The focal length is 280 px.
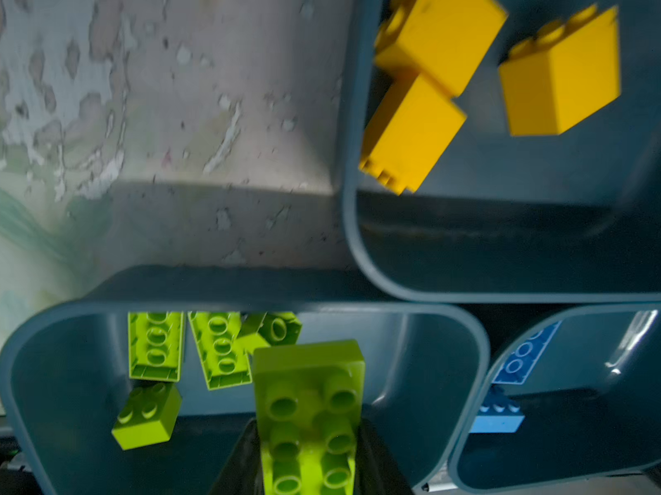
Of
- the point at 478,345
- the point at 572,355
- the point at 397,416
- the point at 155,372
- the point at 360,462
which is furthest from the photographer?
the point at 572,355

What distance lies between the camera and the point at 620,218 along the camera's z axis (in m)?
0.213

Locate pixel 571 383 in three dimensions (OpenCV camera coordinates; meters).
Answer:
(0.238, 0.127, 0.287)

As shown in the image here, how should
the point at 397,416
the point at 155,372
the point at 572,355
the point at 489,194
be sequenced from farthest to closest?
the point at 572,355 > the point at 397,416 > the point at 489,194 > the point at 155,372

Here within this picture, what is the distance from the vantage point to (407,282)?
13.1 cm

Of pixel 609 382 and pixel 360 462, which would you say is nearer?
pixel 360 462

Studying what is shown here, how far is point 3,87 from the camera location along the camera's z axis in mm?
125

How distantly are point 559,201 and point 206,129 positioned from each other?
23.8cm

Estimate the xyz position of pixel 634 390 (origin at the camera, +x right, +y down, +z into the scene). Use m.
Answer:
(0.280, 0.124, 0.272)

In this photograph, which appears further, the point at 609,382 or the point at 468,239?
the point at 609,382

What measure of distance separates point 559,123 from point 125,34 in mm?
214

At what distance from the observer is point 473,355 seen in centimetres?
15.3

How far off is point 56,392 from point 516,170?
30.1 centimetres

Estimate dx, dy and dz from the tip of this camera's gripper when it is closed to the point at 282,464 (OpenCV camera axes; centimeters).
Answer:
(-0.6, 0.4, -1.0)

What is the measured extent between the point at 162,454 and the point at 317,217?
206mm

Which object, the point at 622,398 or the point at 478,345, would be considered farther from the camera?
the point at 622,398

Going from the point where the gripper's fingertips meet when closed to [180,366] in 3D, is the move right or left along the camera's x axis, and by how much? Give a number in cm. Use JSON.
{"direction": "left", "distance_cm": 9.6}

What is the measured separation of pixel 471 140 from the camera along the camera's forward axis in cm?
18.3

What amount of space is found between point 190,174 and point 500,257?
0.631ft

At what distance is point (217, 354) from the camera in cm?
17.3

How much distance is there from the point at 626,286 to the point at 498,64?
5.29 inches

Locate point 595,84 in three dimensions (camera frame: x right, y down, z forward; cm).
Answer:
(12.5, -7.2, 15.0)

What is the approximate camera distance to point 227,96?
0.486ft

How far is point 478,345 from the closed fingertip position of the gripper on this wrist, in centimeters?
10.1

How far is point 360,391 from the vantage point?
8.0 cm

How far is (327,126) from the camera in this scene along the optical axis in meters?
0.165

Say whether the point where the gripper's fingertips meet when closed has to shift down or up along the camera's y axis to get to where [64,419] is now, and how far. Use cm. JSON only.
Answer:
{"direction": "down", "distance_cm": 3.2}
